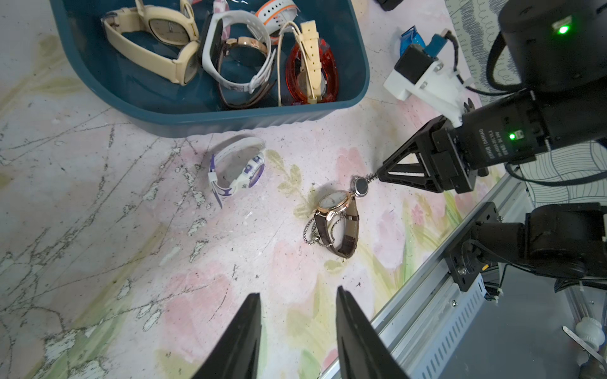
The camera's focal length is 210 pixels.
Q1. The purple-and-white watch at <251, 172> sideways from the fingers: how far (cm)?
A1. 4.2 cm left.

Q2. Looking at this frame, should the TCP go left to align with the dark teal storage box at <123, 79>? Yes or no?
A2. Yes.

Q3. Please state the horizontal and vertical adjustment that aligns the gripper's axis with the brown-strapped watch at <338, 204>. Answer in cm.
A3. 4.4 cm right; 3.9 cm down.

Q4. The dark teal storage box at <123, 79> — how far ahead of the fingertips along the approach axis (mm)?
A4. 135 mm.

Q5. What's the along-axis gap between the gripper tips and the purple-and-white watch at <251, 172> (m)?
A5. 0.113 m.

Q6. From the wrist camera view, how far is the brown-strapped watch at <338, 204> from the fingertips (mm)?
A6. 154 mm.

